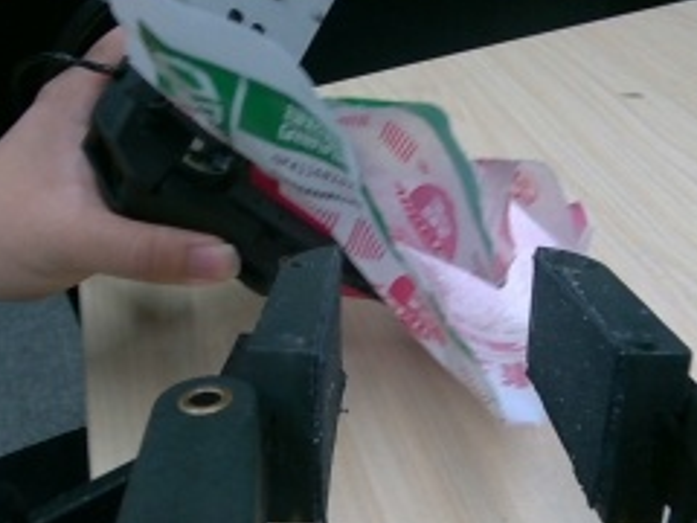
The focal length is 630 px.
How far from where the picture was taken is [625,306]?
80mm

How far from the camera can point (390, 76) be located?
1.571 ft

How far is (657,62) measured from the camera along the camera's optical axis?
1.524 feet

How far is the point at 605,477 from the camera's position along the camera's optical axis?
0.076 meters

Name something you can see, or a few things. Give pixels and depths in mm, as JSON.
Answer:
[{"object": "bag", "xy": [451, 260], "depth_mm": 158}]

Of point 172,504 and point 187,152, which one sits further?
point 187,152

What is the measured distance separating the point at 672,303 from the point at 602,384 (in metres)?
0.262

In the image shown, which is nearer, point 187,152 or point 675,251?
point 187,152

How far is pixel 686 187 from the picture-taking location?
14.23 inches

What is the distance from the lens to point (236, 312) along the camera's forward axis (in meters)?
0.324

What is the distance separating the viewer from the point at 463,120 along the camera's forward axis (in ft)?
1.409

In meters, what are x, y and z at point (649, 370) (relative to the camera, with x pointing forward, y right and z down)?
(0.070, 0.034, 0.012)

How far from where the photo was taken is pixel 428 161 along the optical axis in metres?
0.148

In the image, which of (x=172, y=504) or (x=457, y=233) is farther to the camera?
(x=457, y=233)

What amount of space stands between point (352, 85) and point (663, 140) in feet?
0.725

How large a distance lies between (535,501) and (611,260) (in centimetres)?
14.2

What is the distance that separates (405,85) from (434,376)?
258mm

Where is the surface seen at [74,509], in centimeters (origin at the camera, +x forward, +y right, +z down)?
(6.6, -2.8, 2.6)
